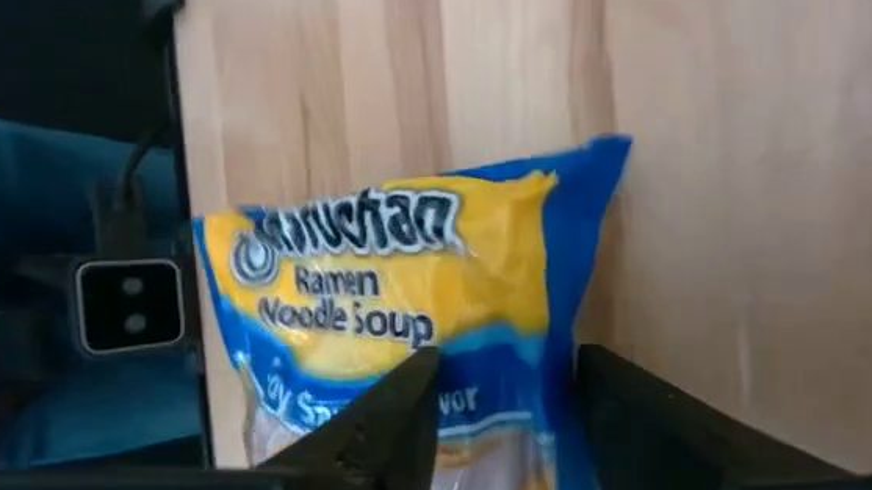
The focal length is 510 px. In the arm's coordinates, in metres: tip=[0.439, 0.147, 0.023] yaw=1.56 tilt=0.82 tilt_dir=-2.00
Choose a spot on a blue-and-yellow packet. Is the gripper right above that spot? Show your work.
Blue-and-yellow packet: pixel (440, 260)
Going straight down, the gripper lands at: (506, 364)
Offset right in the picture ≈ -0.005 m
Offset up in the picture ≈ 0.022 m
Picture right, in the arm's axes = (cos(yaw), sin(yaw)) = (cos(1.56), sin(1.56)) = (0.011, 1.000)
Picture up, in the arm's axes = (-sin(yaw), cos(yaw)) = (-1.000, 0.011)
Move = offset right × picture right + offset up × picture up = -0.005 × (0.011, 1.000) + 0.022 × (-1.000, 0.011) = (-0.022, -0.005) m
Target = tip + move = (0.439, 0.147) + (-0.022, -0.005) = (0.417, 0.142) m
Distance to move = √((-0.022)² + (-0.005)²) = 0.023 m
Lined up (within 0.02 m)? 0.023 ≥ 0.02, so no
